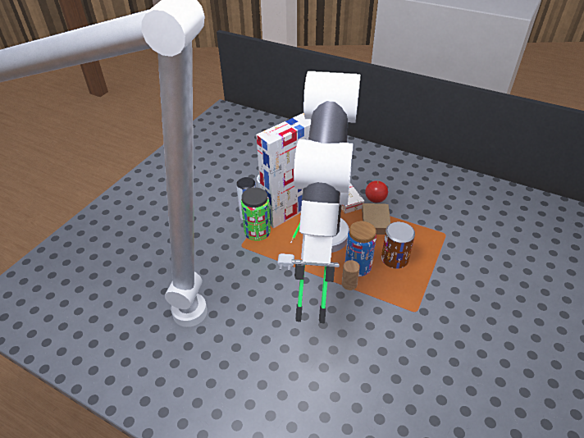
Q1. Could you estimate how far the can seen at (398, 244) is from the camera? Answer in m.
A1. 1.23 m

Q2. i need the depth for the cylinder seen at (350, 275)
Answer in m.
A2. 1.20 m

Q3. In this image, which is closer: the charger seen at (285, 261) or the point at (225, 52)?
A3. the charger seen at (285, 261)

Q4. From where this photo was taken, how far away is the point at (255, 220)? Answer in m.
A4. 1.31 m

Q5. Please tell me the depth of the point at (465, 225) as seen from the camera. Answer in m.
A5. 1.41 m

